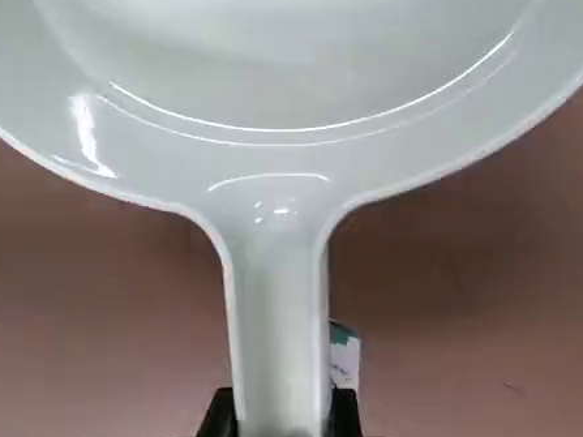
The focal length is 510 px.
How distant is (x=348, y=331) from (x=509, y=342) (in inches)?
4.06

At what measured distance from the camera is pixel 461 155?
133mm

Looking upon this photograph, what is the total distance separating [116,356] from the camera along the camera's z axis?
30.6 centimetres

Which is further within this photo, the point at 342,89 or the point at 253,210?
the point at 342,89

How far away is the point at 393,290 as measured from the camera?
279 millimetres

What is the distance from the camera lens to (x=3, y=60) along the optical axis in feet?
0.543

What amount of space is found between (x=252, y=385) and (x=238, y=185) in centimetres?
6.1

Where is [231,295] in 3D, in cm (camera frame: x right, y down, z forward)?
(-1.7, 2.2, 14.1)

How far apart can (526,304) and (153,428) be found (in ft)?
0.771

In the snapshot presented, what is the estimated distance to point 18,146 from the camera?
0.147m

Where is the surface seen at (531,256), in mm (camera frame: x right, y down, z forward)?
(130, 21, 267)

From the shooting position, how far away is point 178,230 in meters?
0.287

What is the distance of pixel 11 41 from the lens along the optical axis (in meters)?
0.171

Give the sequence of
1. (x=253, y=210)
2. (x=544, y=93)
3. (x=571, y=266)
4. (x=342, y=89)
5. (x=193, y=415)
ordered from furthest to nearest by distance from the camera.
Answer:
(x=193, y=415), (x=571, y=266), (x=342, y=89), (x=253, y=210), (x=544, y=93)

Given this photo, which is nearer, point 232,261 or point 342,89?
point 232,261

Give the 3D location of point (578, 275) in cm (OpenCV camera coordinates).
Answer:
(15.7, 3.1, 26.6)

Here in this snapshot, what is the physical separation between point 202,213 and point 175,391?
196 mm

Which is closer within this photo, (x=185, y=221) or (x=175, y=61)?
(x=175, y=61)

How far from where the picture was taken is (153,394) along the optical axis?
12.14 inches

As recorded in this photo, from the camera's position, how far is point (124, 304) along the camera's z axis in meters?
0.299

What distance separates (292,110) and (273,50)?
0.025 metres

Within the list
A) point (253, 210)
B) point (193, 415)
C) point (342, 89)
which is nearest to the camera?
point (253, 210)

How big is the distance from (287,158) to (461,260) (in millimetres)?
143
